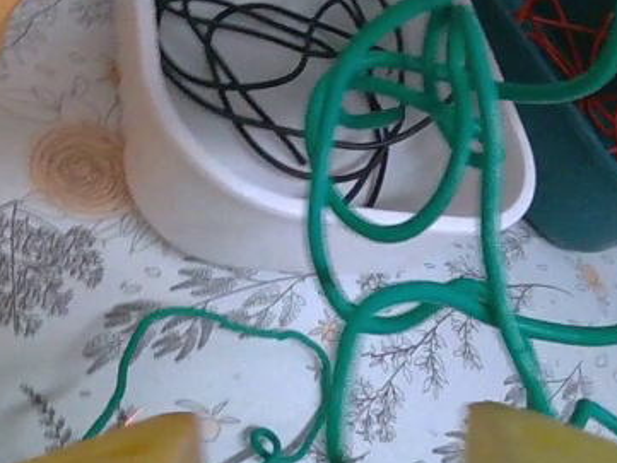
| the white bowl located at (154,96) to the teal bowl located at (588,199) dist | 22.1 cm. |
| more remote of the white bowl located at (154,96) and the point at (182,375) | The point at (182,375). |
| depth to the teal bowl located at (588,199) | 31.8 cm. |
| range to the point at (183,327) | 23.4 cm. |
| larger camera distance the point at (253,323) or the point at (573,38) | The point at (573,38). |
| distance from camera to the point at (264,229) | 21.2 cm. |
| measured depth of the point at (293,340) | 25.3 cm. |
| the point at (204,35) z distance from camera | 29.5 cm. |
